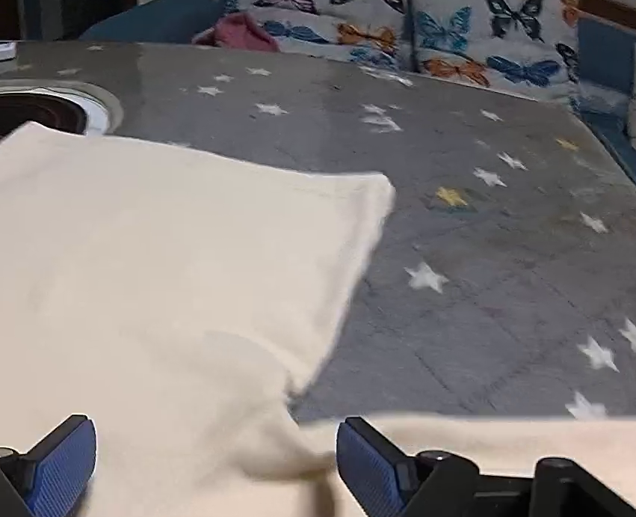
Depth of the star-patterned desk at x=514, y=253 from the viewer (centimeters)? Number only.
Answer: 32.8
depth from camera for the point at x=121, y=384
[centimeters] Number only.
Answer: 19.4
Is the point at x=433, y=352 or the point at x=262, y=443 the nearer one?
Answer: point at x=262, y=443
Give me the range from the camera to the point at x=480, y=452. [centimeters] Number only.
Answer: 18.7
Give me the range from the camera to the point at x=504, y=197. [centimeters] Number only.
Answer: 39.1
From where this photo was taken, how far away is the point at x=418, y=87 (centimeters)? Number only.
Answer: 60.7
